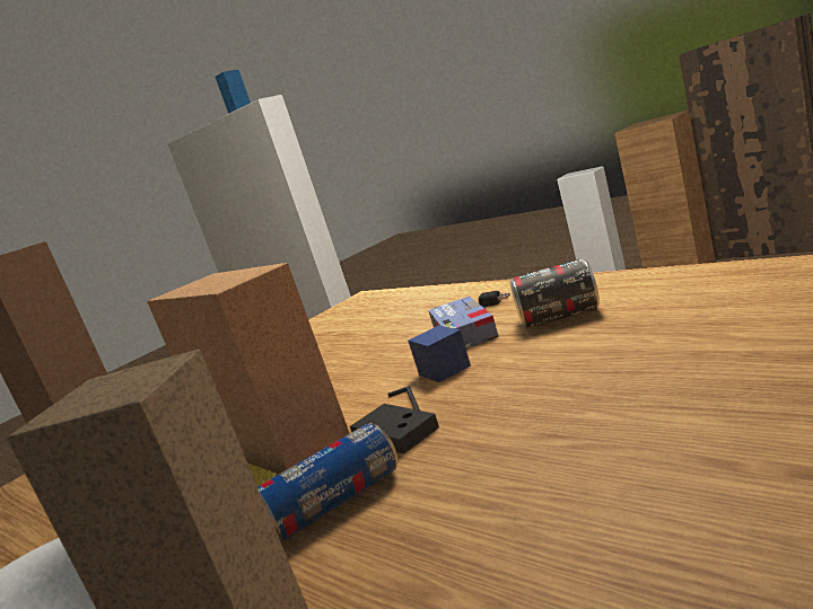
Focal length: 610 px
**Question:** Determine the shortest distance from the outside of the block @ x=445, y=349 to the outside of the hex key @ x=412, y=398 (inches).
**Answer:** 1.2 inches.

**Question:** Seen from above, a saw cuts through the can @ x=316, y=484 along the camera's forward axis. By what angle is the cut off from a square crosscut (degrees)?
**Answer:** 34°.

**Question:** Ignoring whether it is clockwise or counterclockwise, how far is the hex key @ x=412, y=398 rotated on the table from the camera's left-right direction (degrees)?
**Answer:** 81°.

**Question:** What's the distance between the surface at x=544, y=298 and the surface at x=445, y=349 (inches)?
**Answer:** 6.4 inches.

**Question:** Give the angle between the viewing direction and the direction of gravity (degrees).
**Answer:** 75°.

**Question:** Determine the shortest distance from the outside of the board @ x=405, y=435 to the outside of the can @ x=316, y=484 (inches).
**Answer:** 0.8 inches.

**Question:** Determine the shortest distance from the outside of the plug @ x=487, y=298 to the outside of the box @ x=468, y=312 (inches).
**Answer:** 1.0 inches.

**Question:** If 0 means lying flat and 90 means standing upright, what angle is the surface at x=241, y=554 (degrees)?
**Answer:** 90°.

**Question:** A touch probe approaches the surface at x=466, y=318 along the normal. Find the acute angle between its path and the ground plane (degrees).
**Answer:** 88°.

